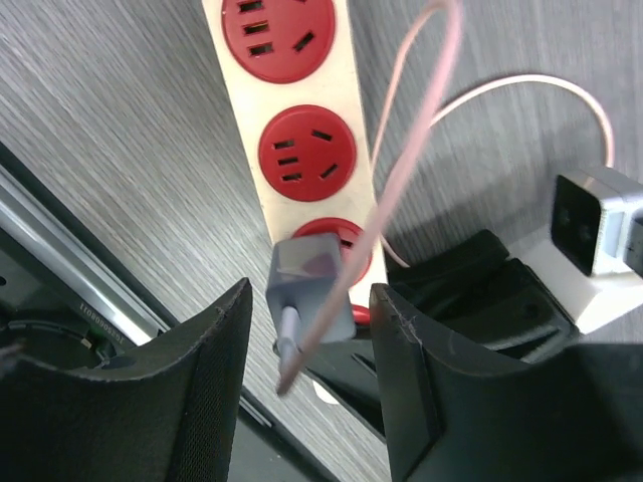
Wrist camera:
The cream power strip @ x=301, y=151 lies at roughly 13.9 cm from the camera.
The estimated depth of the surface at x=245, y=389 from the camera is 28.2 cm.
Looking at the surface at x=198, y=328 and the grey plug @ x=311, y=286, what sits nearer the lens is the surface at x=198, y=328.
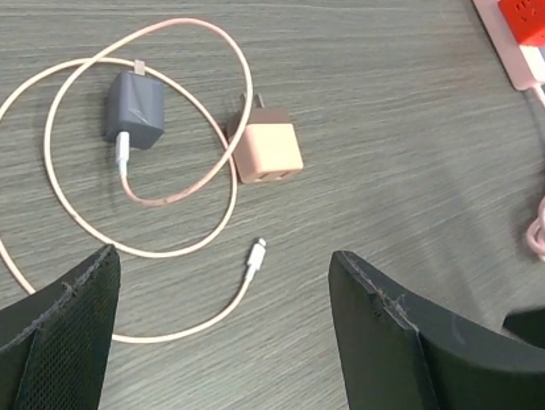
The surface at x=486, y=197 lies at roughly 50.2 cm from the camera.
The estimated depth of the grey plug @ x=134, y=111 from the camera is 28.3 cm.
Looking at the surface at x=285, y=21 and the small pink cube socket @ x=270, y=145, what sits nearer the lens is the small pink cube socket @ x=270, y=145.
